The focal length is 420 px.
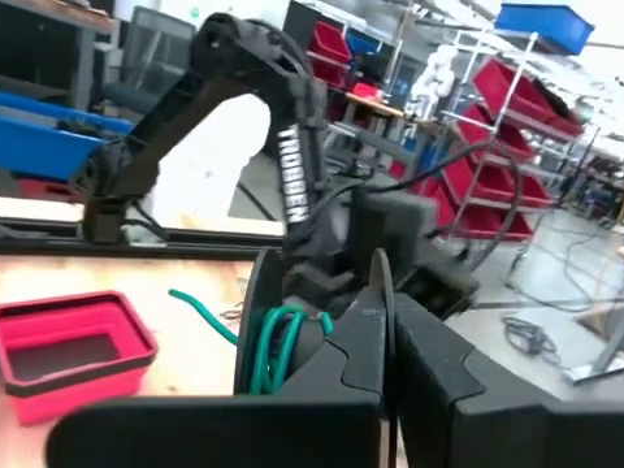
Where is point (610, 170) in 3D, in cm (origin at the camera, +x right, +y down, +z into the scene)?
(359.1, -76.1, 475.1)

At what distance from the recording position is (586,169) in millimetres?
4895

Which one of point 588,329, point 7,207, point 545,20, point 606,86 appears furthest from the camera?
point 606,86

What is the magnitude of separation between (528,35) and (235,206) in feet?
7.499

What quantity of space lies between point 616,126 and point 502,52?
8.583ft

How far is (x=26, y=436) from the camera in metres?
0.350

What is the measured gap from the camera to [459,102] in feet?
10.642

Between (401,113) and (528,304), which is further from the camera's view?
(401,113)

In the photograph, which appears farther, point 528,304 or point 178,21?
point 178,21

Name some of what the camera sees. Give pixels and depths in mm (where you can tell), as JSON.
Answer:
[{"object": "red box", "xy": [59, 341], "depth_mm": 439}, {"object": "teal wire", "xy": [273, 349]}]

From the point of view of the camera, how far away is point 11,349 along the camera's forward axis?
0.411 meters

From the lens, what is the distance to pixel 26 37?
296.3cm

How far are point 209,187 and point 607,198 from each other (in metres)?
4.912

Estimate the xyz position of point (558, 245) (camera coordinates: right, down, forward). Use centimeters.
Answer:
(279.2, 12.5, 453.2)

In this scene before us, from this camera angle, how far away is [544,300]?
3148mm

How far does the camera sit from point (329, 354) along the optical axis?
2.74 inches

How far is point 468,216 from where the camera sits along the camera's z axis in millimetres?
3187

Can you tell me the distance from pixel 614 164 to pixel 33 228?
579.5 centimetres
